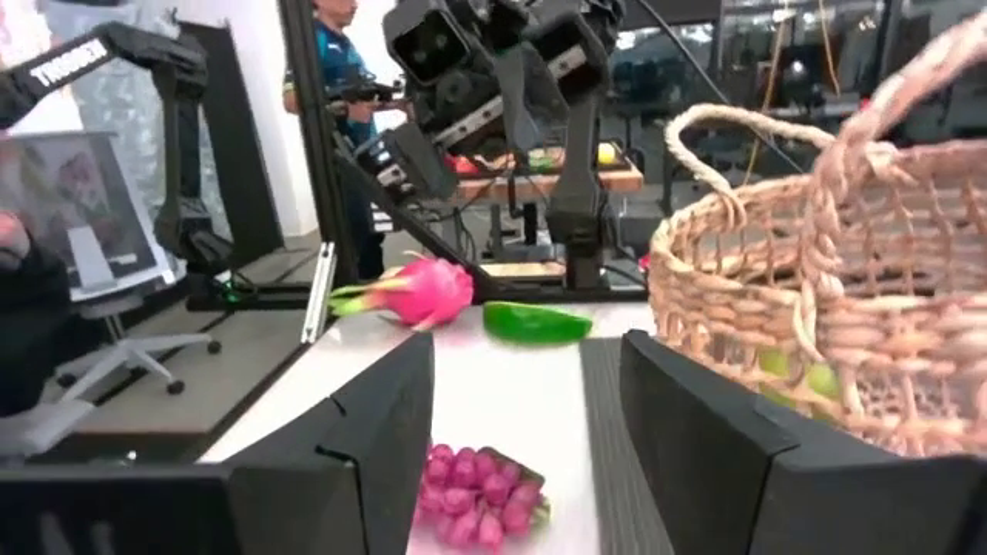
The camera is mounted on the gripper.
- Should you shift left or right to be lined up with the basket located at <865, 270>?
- Right.
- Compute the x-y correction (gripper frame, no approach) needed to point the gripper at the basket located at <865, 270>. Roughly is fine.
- 0.31 m to the right, then 0.09 m down.
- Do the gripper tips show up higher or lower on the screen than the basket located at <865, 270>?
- Lower.
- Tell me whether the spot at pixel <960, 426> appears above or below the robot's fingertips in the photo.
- Below.
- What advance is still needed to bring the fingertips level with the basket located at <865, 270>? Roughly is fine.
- 0.31 m.
